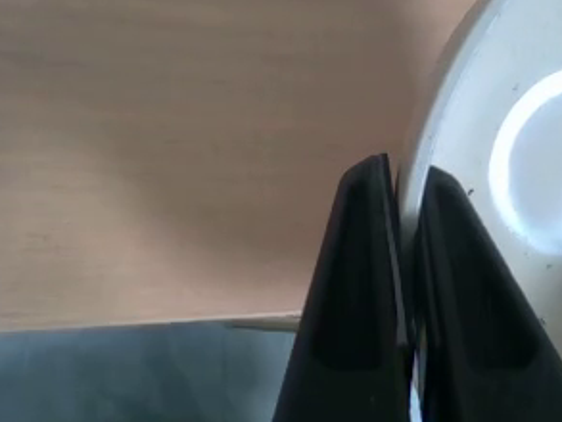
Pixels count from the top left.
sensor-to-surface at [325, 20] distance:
216 mm
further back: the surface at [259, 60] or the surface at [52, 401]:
The surface at [52, 401]
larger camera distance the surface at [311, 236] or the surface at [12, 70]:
The surface at [311, 236]
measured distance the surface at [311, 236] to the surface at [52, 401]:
786 mm
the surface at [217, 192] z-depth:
189 mm
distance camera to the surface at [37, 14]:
178 mm
